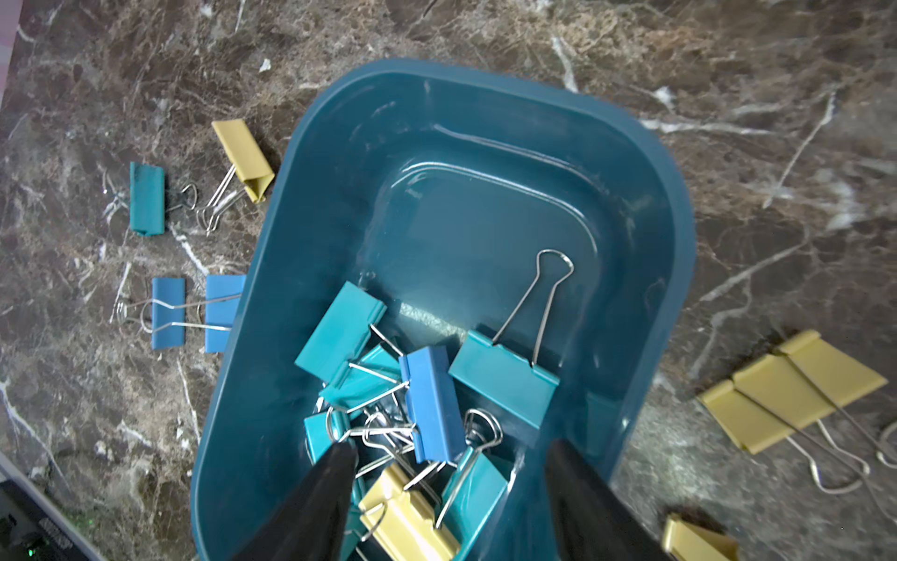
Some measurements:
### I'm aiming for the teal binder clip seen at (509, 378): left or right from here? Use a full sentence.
The side of the gripper that the teal binder clip seen at (509, 378) is on is the right.

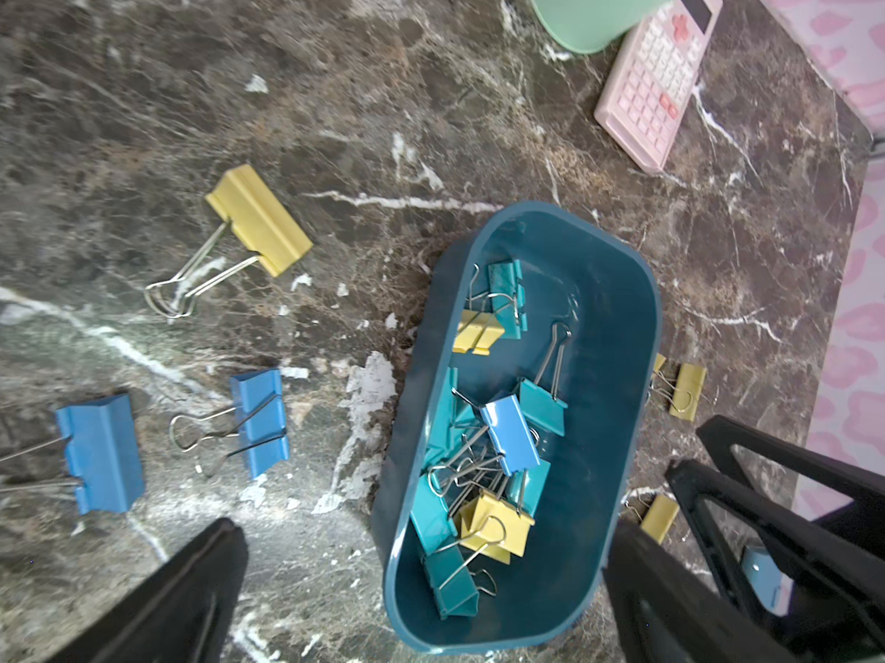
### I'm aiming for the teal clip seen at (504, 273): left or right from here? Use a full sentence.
The side of the gripper that the teal clip seen at (504, 273) is on is the right.

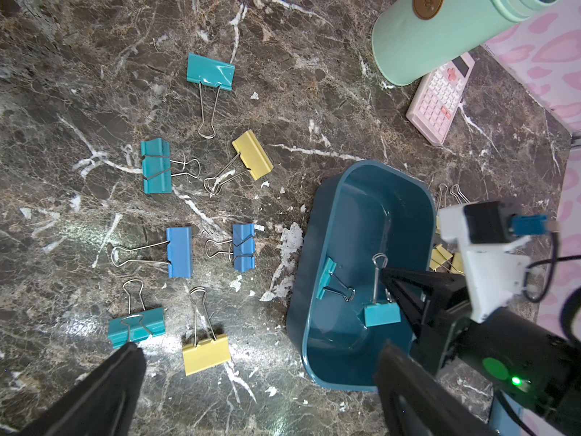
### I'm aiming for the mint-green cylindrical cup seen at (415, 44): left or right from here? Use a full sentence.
The side of the gripper that the mint-green cylindrical cup seen at (415, 44) is on is the right.

